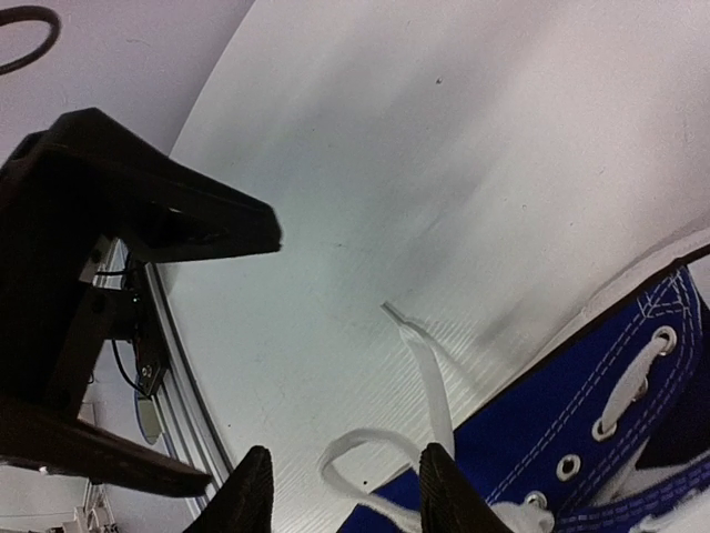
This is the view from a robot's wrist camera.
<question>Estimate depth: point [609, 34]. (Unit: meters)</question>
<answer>about 0.136 m</answer>
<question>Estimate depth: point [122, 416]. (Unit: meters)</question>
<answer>about 0.480 m</answer>
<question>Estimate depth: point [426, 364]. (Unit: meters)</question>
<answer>about 0.190 m</answer>
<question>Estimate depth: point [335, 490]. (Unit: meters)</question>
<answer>about 0.217 m</answer>
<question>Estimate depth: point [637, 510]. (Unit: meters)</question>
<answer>about 0.070 m</answer>
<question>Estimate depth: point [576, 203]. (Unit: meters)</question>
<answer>about 0.148 m</answer>
